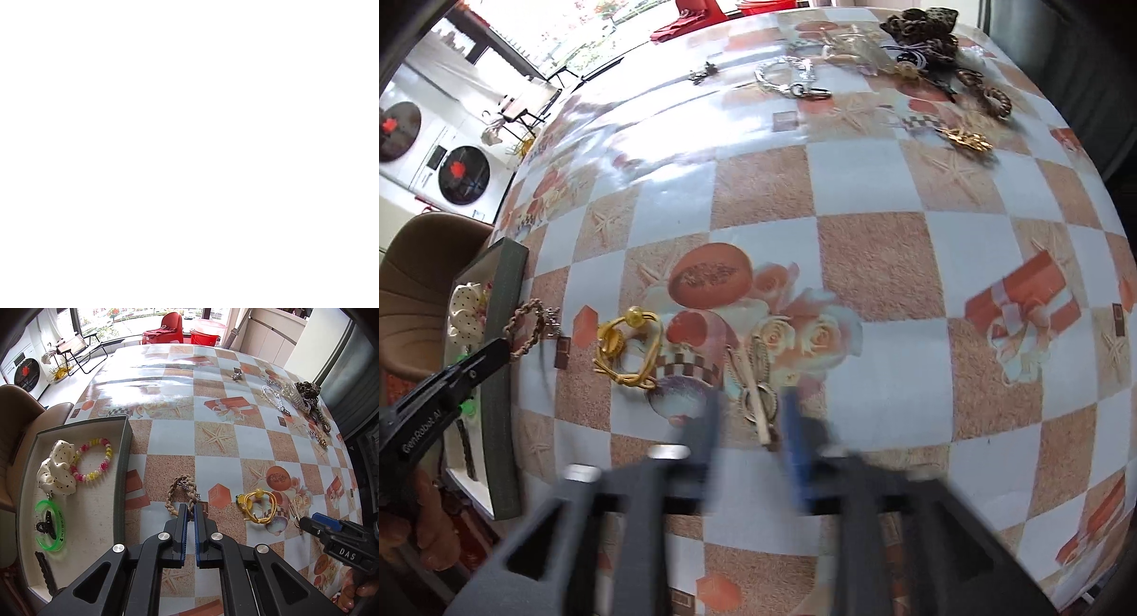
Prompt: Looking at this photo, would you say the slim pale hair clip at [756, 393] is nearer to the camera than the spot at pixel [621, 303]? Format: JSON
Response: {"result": true}

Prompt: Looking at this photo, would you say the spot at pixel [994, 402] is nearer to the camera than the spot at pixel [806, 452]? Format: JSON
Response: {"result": false}

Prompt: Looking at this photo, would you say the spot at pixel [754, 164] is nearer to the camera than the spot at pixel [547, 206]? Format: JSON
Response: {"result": true}

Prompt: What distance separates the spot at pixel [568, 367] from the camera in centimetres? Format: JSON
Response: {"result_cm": 19.0}

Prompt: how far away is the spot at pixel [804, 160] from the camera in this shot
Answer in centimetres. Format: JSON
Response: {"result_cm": 16.9}

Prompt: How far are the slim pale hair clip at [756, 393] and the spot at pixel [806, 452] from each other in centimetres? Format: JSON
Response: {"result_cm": 6.9}

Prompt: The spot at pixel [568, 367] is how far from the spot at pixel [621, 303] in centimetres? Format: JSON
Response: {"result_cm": 7.0}

